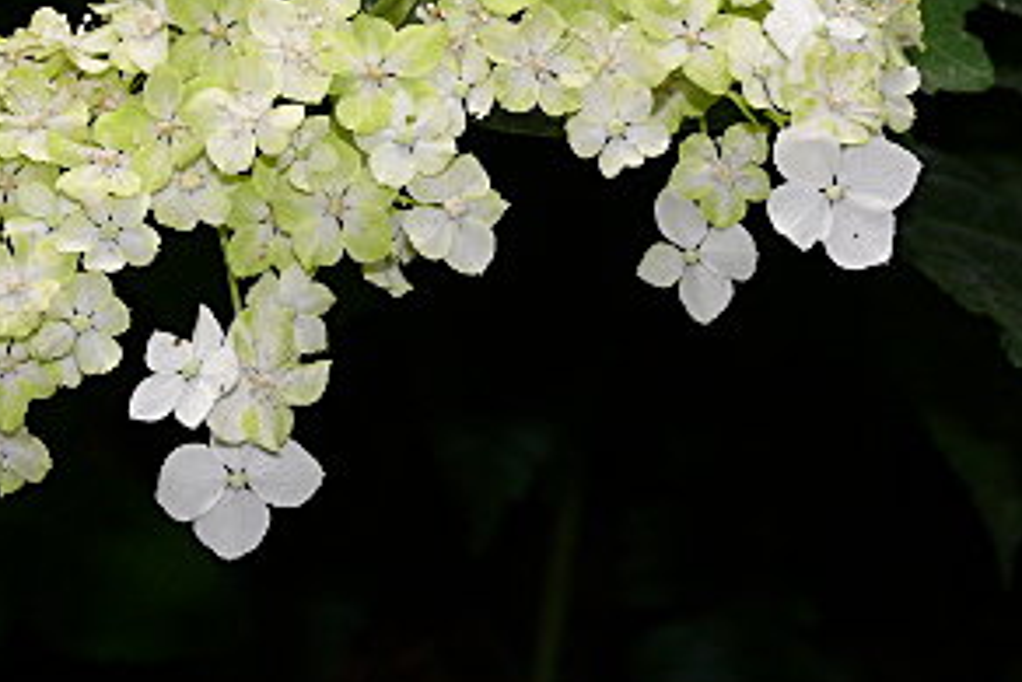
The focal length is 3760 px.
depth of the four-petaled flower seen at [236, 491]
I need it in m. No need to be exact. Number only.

0.42

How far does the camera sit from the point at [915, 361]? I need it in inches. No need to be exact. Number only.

25

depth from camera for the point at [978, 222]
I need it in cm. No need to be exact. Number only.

56

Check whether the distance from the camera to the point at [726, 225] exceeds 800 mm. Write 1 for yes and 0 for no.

0

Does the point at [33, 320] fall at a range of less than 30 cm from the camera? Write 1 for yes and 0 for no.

0

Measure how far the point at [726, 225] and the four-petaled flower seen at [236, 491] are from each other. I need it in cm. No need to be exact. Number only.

6

